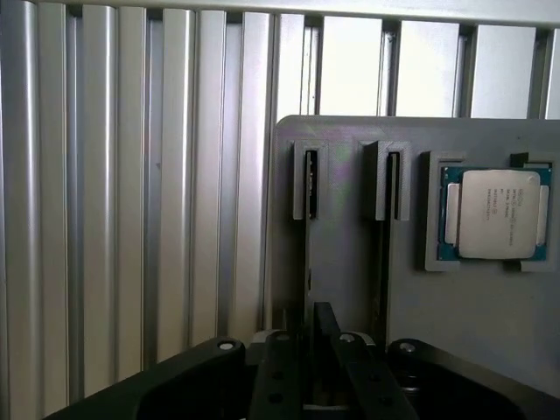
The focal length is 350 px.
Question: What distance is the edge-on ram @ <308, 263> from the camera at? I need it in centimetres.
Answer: Somewhere near 16.0 centimetres.

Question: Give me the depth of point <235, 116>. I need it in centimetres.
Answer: Roughly 17.8 centimetres.

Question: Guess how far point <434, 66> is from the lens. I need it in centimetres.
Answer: Roughly 17.6 centimetres.

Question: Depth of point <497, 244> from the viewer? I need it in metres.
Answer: 0.162 metres, roughly.

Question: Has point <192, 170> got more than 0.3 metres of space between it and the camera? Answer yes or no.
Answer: no

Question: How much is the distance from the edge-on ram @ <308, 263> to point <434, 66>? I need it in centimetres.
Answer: ~12.0 centimetres

